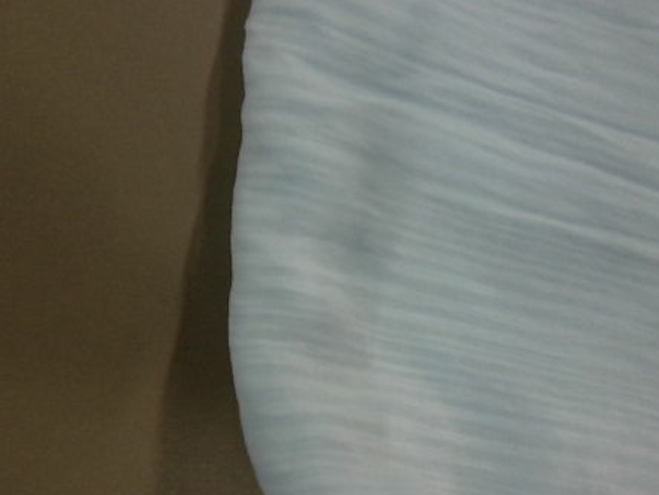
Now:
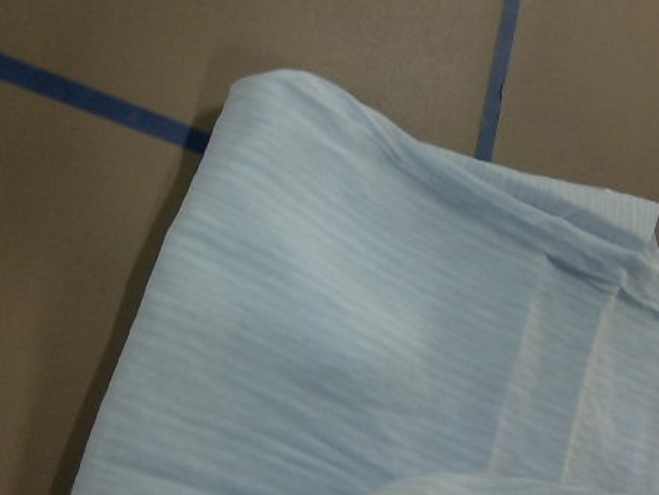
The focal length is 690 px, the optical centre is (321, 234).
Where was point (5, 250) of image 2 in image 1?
out of view
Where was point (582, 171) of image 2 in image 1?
out of view
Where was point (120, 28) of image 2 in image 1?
out of view
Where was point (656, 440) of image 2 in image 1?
out of view
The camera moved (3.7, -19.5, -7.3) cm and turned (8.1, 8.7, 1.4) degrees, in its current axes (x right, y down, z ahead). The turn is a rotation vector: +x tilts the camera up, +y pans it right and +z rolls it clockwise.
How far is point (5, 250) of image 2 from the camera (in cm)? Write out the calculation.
Match in image 1: out of view, so can't triangulate
Estimated depth ≈ 25.5 cm
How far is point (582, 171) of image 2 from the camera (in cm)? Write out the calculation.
Match in image 1: out of view, so can't triangulate
Estimated depth ≈ 36.3 cm
